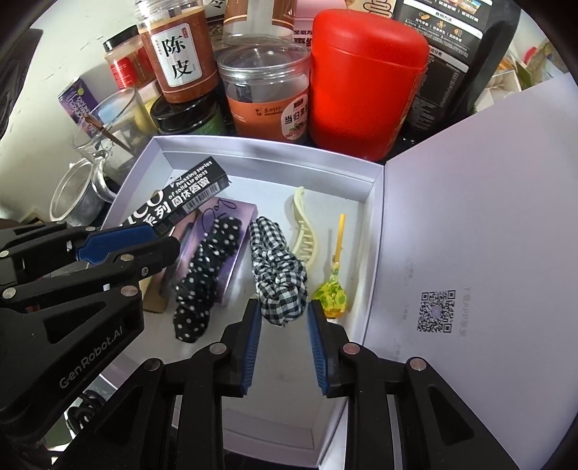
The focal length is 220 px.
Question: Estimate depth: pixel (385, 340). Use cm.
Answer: 9.9 cm

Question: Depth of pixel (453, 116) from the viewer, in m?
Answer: 0.167 m

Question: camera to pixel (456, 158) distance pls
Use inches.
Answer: 3.5 in

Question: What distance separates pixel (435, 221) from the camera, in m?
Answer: 0.096 m

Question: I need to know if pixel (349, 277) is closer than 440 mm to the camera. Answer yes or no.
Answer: yes

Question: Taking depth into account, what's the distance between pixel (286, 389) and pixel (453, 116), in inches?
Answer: 12.9 in

